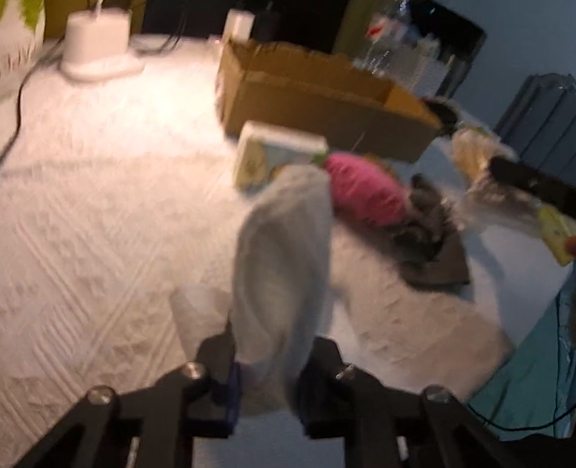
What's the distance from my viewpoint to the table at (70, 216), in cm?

16.1

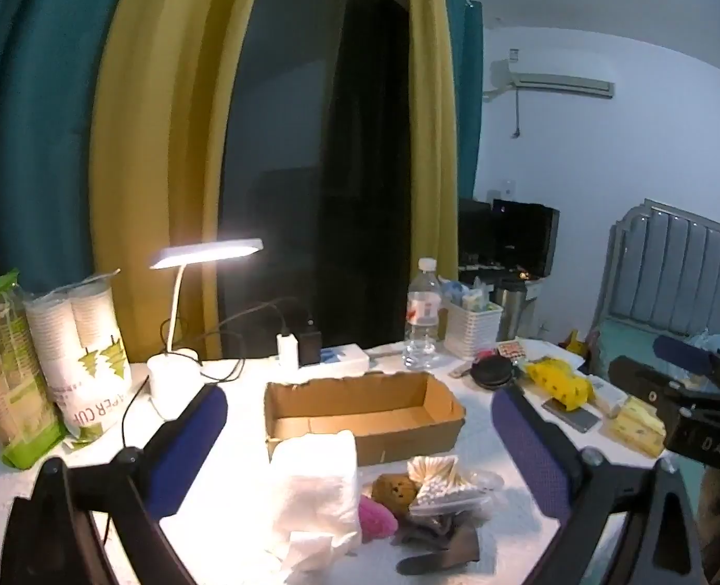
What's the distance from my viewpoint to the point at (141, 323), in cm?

52.3

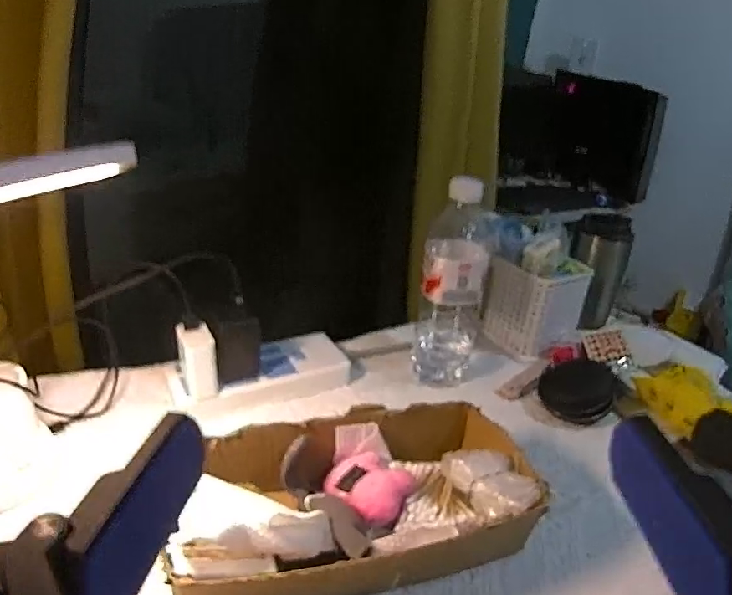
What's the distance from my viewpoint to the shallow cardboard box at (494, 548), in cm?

32.6

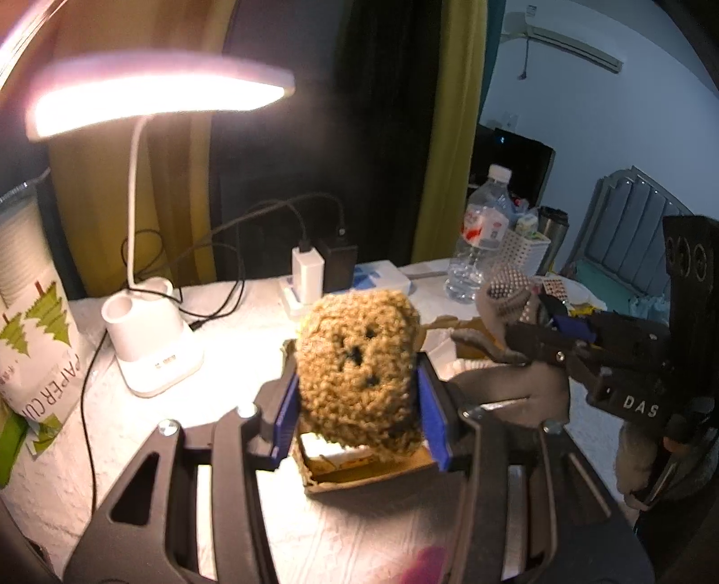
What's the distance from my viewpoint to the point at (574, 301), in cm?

42.5

